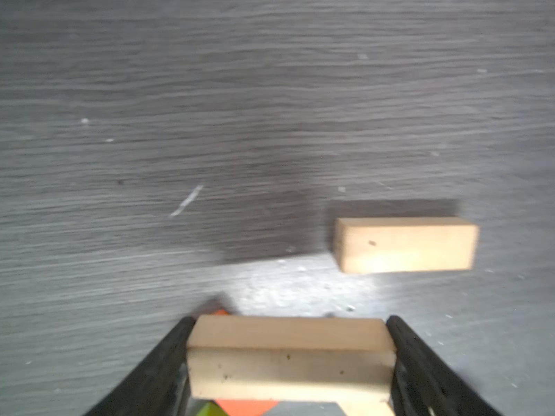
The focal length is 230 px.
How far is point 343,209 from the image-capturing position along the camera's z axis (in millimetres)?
130

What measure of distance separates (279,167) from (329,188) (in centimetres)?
3.0

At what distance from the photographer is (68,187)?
11.9cm

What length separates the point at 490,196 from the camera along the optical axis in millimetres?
134

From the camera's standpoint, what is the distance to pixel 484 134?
0.410 ft

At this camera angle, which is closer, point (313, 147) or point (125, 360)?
point (313, 147)

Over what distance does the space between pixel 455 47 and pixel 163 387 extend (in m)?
0.18

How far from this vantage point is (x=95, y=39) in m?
0.10

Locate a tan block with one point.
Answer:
(405, 244)

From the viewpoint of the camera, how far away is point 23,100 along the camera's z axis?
0.11m

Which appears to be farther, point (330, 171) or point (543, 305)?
point (543, 305)

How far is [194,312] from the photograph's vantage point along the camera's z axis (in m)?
0.14

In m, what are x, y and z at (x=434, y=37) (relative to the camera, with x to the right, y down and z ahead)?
(0.080, -0.081, 0.112)

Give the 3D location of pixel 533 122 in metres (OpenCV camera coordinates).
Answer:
(0.147, -0.046, 0.125)

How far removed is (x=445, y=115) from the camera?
121mm

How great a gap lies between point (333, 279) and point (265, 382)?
76 millimetres

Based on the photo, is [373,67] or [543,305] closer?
[373,67]

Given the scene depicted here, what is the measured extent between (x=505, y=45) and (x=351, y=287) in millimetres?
149

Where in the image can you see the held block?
[289, 346]
